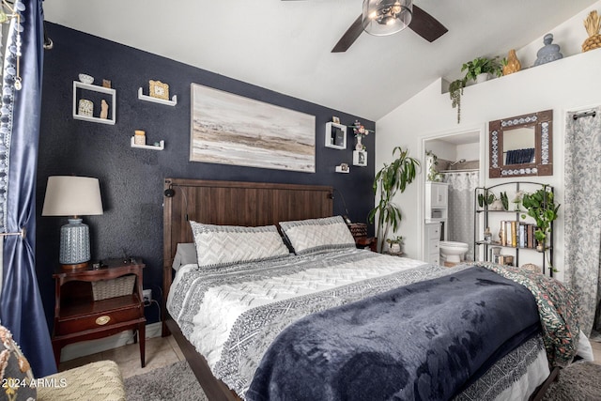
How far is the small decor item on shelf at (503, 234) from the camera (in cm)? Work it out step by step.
Edges: (503, 220), (502, 245)
Actual size ≈ 28.4 cm
Size in the image = √((503 - 502)² + (245 - 220)²) = 25 px
Focal length ≈ 280 px
Distance from the camera = focal length × actual size / size in the image = 280 × 28.4 / 25 = 318.1 cm
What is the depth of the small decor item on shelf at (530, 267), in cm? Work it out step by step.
Edges: (519, 267), (542, 273)
Actual size ≈ 24.6 cm
Size in the image = √((542 - 519)² + (273 - 267)²) = 24 px
Distance from the camera = focal length × actual size / size in the image = 280 × 24.6 / 24 = 287.0 cm
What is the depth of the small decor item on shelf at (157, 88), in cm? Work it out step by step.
Edges: (148, 90), (169, 90)
Actual size ≈ 18.1 cm
Size in the image = 169 - 148 = 21 px
Distance from the camera = focal length × actual size / size in the image = 280 × 18.1 / 21 = 241.3 cm
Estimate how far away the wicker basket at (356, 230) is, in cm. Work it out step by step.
Edges: (348, 227), (367, 227)
Actual size ≈ 25.8 cm
Size in the image = 367 - 348 = 19 px
Distance from the camera = focal length × actual size / size in the image = 280 × 25.8 / 19 = 380.2 cm
